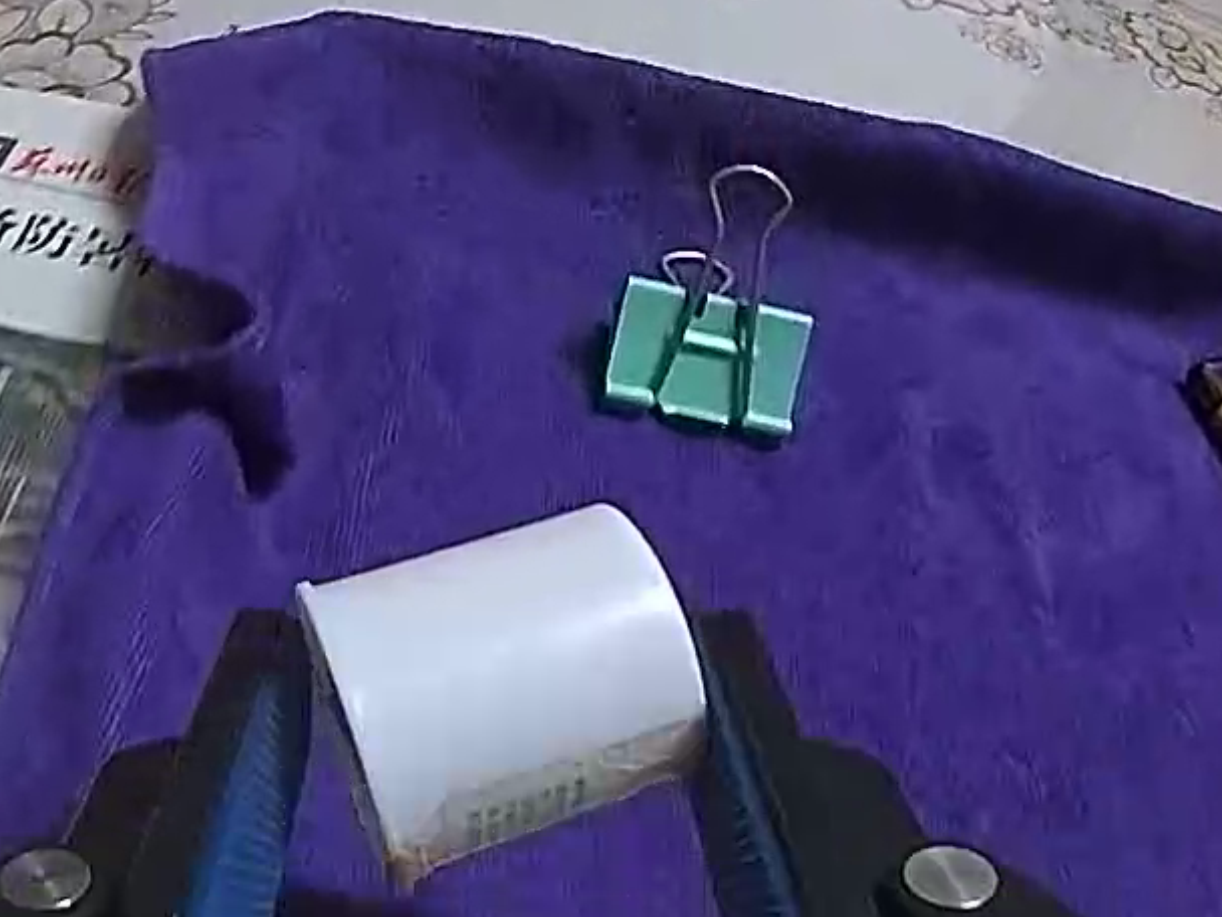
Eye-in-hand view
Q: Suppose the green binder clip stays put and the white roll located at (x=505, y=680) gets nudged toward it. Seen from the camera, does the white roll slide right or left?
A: Right.
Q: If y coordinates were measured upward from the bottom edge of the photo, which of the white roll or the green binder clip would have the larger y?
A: The green binder clip.
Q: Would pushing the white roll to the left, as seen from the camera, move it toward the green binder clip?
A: No.
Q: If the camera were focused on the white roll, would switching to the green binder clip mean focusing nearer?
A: No.
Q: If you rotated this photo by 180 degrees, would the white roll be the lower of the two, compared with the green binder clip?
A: No.
